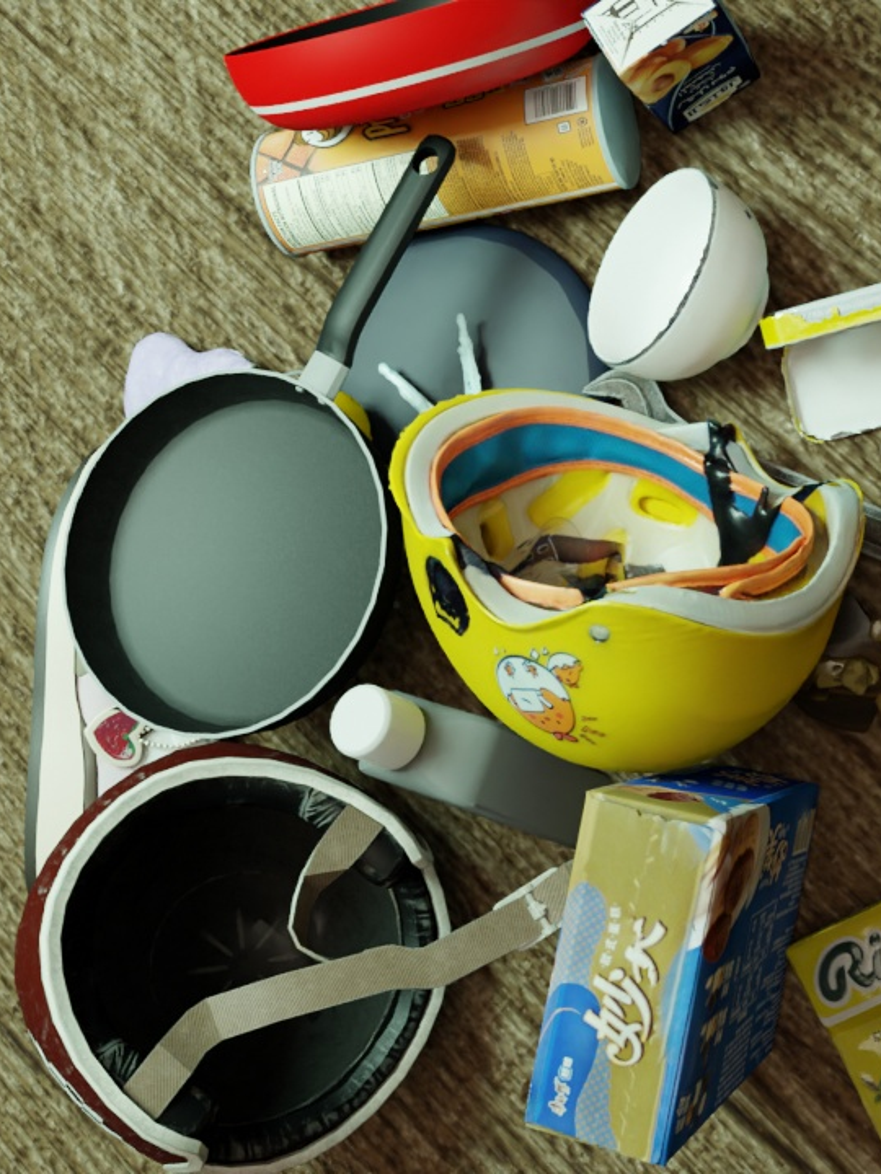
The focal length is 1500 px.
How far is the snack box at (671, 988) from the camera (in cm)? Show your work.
Edge pixels: (710, 767), (635, 1160)
Actual span parallel to the image plane: about 19.8 cm
Span in the image = sqrt((710 - 635)^2 + (1160 - 767)^2) = 400 px
Depth = focal length * actual span / span in the image = 1500 * 19.8 / 400 = 74.2 cm
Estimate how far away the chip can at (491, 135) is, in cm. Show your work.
Edge pixels: (254, 194), (636, 115)
Actual span parallel to the image plane: about 22.7 cm
Span in the image = sqrt((636 - 254)^2 + (194 - 115)^2) = 390 px
Depth = focal length * actual span / span in the image = 1500 * 22.7 / 390 = 87.3 cm
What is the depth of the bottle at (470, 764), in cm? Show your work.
Edge pixels: (332, 713), (583, 803)
Actual span parallel to the image plane: about 14.0 cm
Span in the image = sqrt((583 - 332)^2 + (803 - 713)^2) = 267 px
Depth = focal length * actual span / span in the image = 1500 * 14.0 / 267 = 78.7 cm
